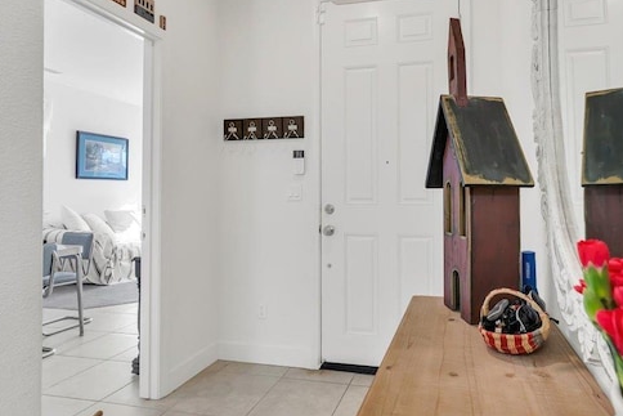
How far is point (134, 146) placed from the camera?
719cm

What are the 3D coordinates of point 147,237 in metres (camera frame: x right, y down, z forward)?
(-0.92, 0.17, 2.49)

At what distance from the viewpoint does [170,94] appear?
8.36 feet

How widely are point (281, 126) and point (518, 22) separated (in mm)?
1579

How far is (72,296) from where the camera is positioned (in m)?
4.95

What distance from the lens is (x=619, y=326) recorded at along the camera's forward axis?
29cm

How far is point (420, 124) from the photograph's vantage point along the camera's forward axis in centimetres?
258

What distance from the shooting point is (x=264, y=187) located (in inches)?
115

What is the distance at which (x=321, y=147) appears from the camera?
2776 mm

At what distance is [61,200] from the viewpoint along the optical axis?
579 cm

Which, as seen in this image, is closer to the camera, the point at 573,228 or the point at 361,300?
the point at 573,228

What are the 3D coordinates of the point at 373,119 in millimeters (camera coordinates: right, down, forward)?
(403, -568, 2682)

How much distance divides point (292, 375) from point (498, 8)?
2.56 m

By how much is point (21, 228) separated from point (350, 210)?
1.89 meters

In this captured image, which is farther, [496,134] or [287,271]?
[287,271]

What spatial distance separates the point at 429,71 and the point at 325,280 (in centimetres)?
148

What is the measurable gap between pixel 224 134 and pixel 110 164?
14.3 ft

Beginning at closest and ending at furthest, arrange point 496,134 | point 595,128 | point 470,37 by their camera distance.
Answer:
1. point 595,128
2. point 496,134
3. point 470,37

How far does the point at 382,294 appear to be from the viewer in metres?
2.68

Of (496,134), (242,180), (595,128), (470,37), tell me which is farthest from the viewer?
(242,180)

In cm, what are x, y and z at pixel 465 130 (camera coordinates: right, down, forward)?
(40, -20, 107)

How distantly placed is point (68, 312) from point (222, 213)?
231 centimetres

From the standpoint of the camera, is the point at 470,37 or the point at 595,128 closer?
the point at 595,128
